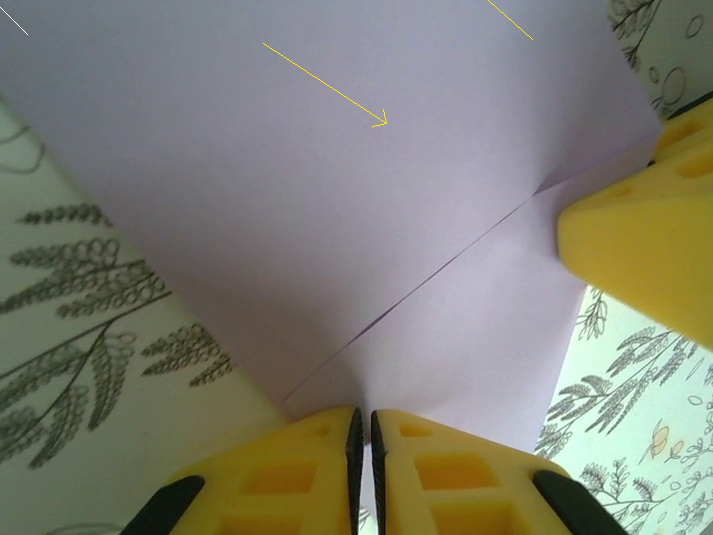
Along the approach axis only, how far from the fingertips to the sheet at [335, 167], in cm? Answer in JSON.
{"estimate_cm": 0.5}
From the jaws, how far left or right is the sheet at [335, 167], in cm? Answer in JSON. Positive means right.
{"right_cm": -0.6}
